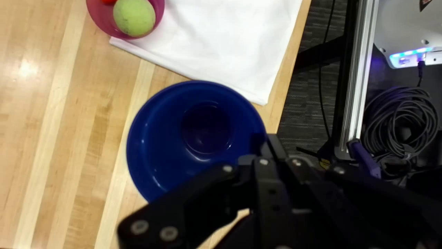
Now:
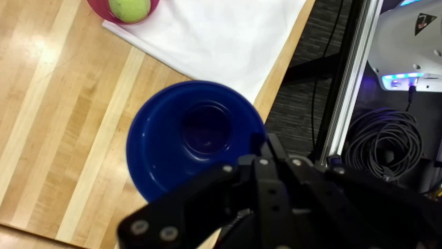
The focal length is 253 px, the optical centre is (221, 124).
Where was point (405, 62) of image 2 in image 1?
[413, 38]
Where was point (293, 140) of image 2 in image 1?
[298, 129]
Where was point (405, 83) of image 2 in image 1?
[413, 59]
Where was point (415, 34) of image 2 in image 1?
[420, 10]
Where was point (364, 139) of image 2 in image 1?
[381, 120]
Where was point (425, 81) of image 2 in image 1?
[432, 54]
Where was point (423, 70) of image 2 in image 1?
[432, 44]
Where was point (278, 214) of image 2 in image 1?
on the gripper
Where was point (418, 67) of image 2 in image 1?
[427, 42]
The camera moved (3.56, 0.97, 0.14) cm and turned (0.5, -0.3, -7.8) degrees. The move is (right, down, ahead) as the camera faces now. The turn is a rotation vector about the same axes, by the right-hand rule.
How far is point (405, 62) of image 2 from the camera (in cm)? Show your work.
In image 1: (413, 38)
Lens distortion: small
With the camera's turn undone = (413, 38) rotated by (-0.5, 0.3, 7.8) degrees = (424, 67)
Shift in x = 424 - 405 = 19 px
Pixels from centre = 424 - 221 = 203 px
Depth = (focal length * move right - pixels from centre * move ahead) / shift = (253 * 3.56 - 203 * 0.14) / 19 = (900.68 - 28.42) / 19 = 872.26 / 19 = 45.9 cm
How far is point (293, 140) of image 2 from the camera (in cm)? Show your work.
In image 1: (298, 129)
Lens distortion: small
With the camera's turn undone = (298, 129) rotated by (-0.5, 0.3, 7.8) degrees = (298, 142)
Shift in x = 298 - 293 = 5 px, too small to triangulate
Depth by eye: about 162.5 cm
